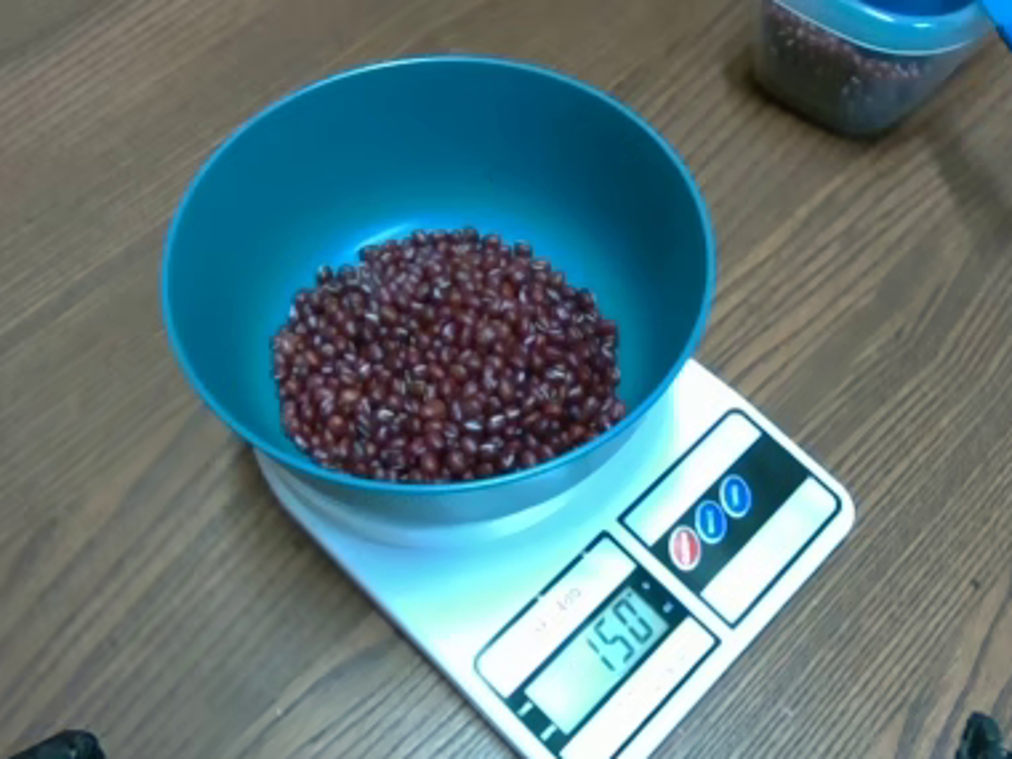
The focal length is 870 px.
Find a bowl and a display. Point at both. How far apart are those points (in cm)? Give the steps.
Bowl: at (443, 142), depth ≈ 32.0 cm
Display: at (627, 629), depth ≈ 29.9 cm
Gap in the image plane ≈ 18.9 cm
Depth gap = 32.0 - 29.9 = 2.1 cm
Straight-line distance = √(gap in the image plane² + depth gap²) = √(18.9² + 2.1²) = 19.0 cm
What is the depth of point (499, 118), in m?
0.312
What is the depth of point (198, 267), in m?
0.272
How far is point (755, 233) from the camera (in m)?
0.402
